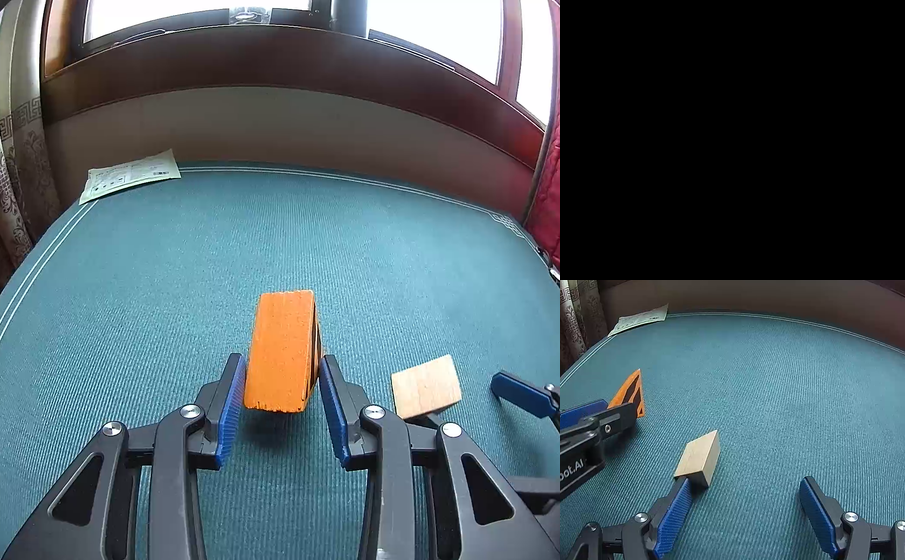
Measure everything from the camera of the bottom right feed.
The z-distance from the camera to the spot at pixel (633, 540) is 2.2 in.
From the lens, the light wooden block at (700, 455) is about 4.5 in away.
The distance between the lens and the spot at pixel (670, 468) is 5.3 in.
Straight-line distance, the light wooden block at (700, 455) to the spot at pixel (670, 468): 1.4 in.
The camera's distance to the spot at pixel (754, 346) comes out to 9.7 in.
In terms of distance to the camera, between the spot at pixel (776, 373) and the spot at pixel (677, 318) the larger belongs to the spot at pixel (677, 318).
